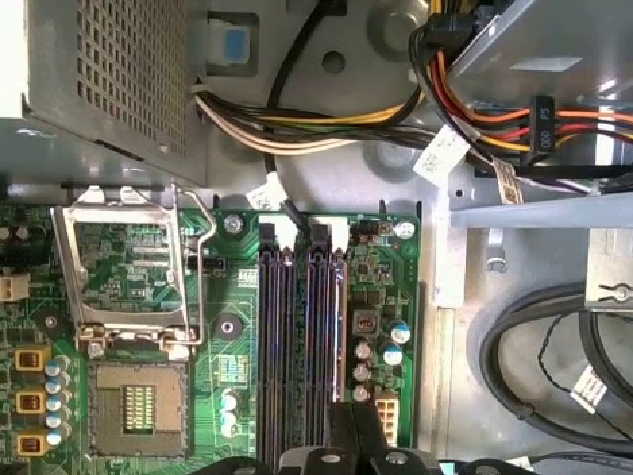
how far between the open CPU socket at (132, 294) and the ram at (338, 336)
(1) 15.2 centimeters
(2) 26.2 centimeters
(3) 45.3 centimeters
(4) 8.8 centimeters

4

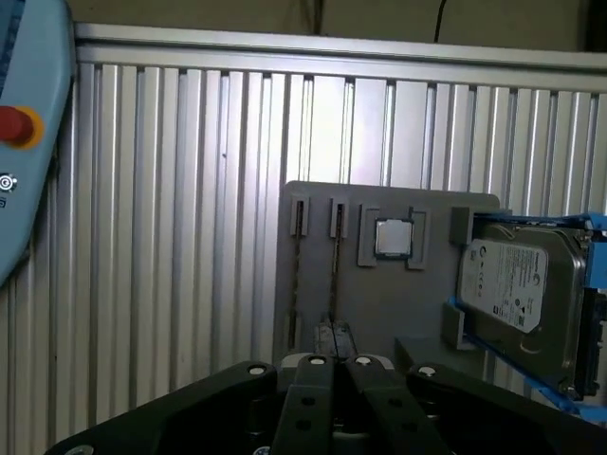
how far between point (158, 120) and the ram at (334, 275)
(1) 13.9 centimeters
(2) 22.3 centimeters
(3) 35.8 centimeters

2

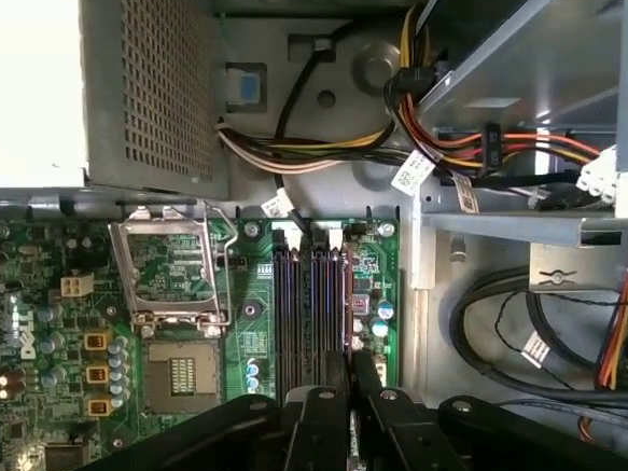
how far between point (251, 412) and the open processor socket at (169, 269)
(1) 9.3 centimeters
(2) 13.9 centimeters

2

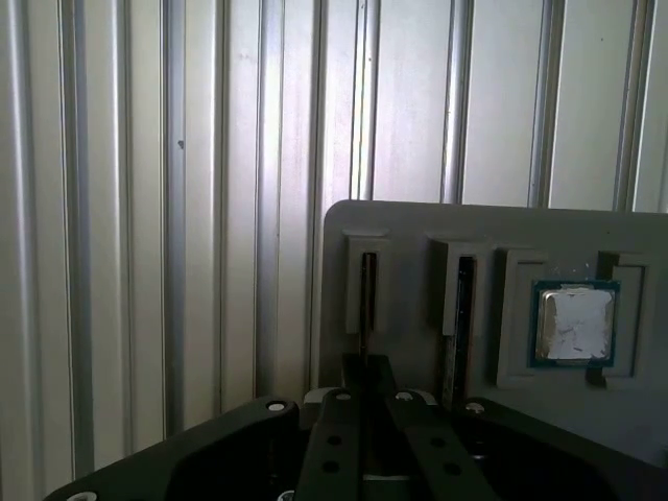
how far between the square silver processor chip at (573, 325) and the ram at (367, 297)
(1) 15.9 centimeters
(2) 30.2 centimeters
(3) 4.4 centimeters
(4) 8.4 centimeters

4

